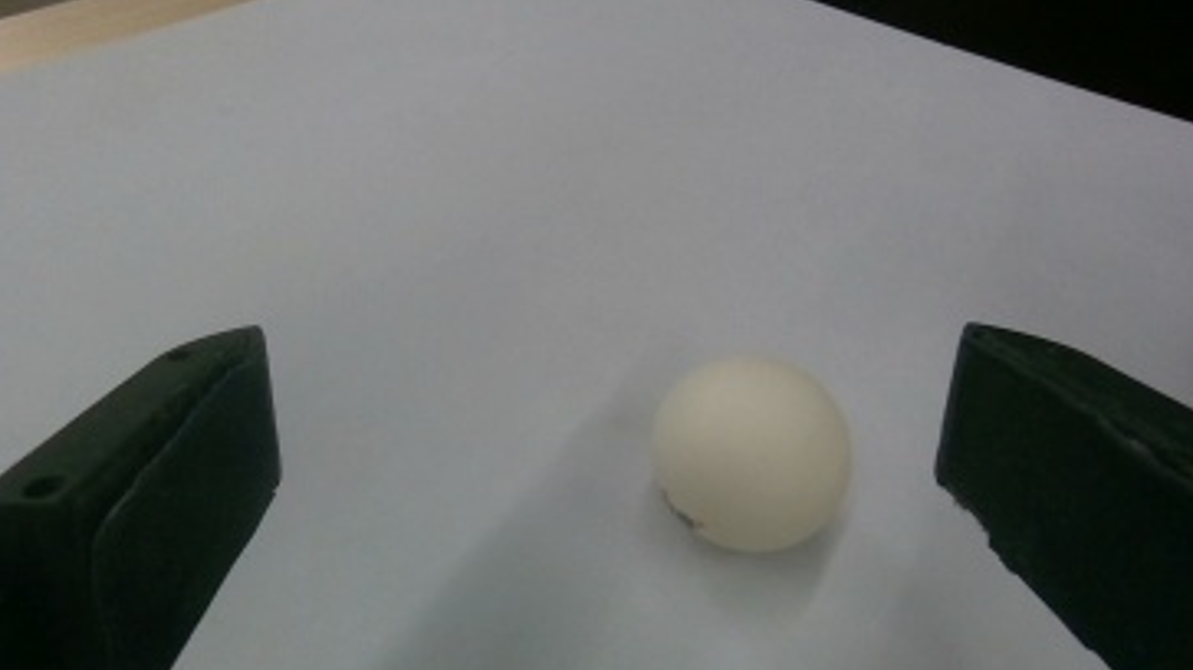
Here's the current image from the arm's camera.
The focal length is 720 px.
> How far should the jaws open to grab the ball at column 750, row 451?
38 millimetres.
